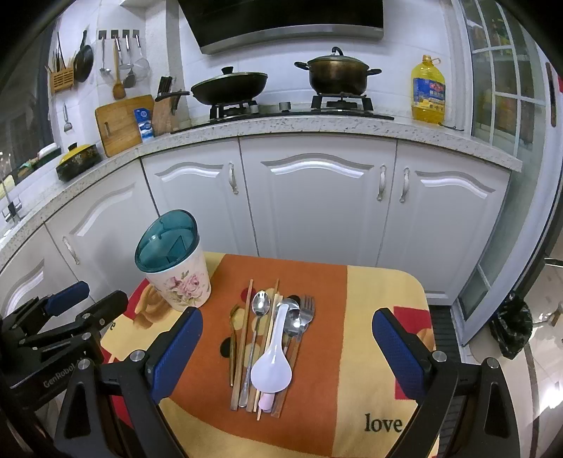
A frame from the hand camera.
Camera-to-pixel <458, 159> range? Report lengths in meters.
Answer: 0.43 m
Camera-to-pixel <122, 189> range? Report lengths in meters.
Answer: 0.62 m
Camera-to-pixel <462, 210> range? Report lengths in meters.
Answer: 0.51 m
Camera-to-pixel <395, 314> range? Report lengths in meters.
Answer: 0.32 m
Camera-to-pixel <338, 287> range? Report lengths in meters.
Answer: 0.38 m
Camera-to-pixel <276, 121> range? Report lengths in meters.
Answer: 0.50 m
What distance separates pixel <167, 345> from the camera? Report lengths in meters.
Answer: 0.07 m
